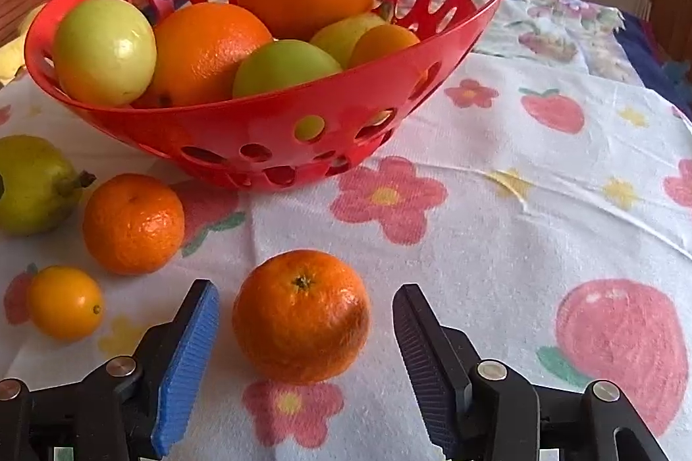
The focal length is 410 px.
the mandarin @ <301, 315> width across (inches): 2
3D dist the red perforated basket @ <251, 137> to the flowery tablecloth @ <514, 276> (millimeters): 124
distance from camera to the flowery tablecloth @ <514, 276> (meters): 0.16
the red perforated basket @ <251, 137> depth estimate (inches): 5
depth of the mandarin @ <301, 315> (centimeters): 12
